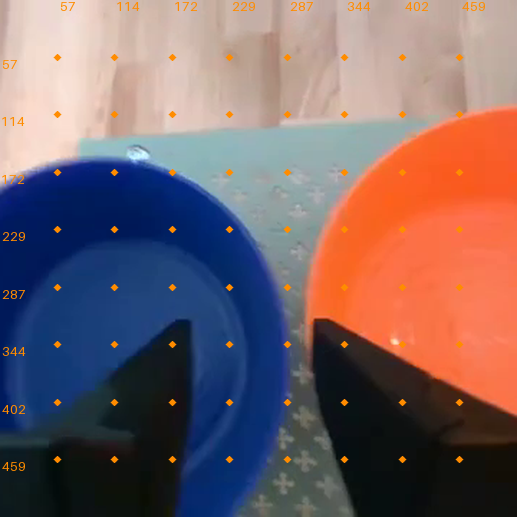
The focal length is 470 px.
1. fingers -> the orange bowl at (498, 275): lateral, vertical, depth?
8.2 cm right, 0.1 cm up, 4.2 cm forward
